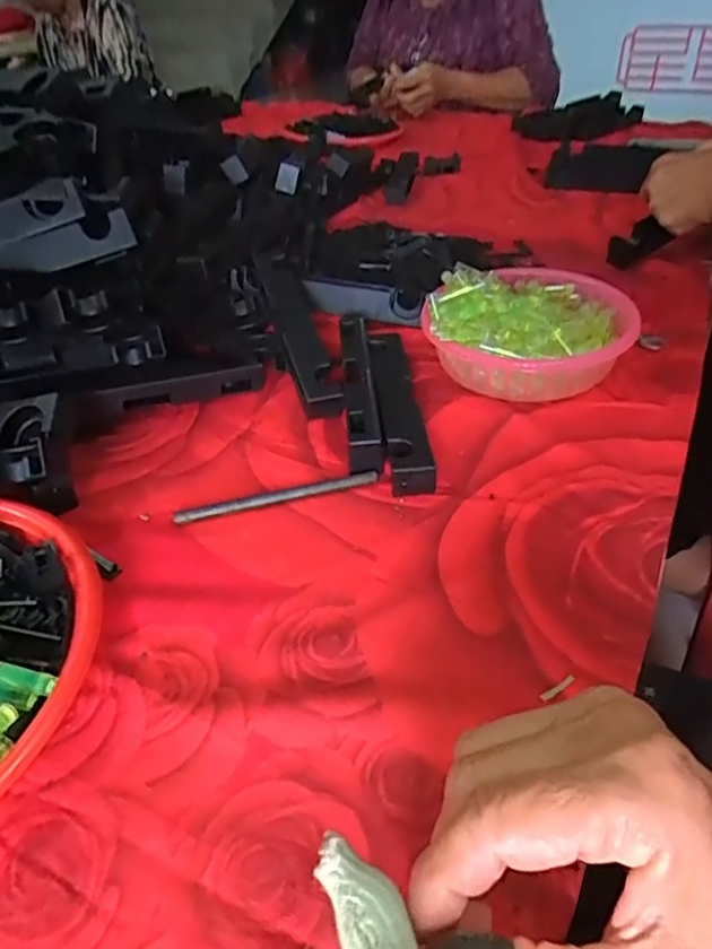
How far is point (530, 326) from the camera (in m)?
0.529
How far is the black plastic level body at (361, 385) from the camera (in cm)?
53.0
